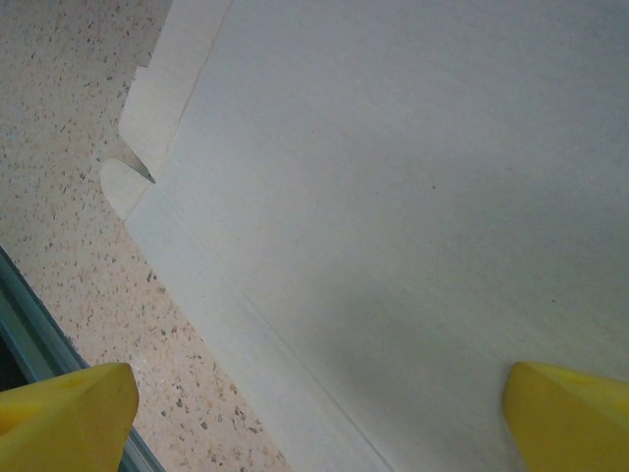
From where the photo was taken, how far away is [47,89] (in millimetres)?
252

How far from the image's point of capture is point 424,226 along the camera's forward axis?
0.110 meters

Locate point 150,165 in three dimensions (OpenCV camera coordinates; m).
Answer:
(-0.079, -0.036, 0.184)

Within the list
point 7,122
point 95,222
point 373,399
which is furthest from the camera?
point 7,122

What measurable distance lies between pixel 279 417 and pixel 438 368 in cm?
6.1

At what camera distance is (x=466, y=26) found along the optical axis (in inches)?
4.16

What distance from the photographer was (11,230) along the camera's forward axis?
27.3 cm

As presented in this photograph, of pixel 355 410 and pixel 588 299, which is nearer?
pixel 588 299

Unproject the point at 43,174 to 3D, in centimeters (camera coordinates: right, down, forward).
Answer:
(-17.8, -4.3, 24.8)

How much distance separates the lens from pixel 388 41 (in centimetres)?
11.8

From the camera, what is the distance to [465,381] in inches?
4.00

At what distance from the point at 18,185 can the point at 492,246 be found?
312 millimetres

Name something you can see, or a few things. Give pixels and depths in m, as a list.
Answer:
- rail (29, 343): 0.253 m
- paper box (392, 197): 0.115 m

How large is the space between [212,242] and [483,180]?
104 millimetres

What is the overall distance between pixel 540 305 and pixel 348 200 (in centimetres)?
6.1

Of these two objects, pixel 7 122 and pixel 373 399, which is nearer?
pixel 373 399

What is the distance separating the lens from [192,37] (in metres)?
0.171

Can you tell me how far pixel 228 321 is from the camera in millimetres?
150
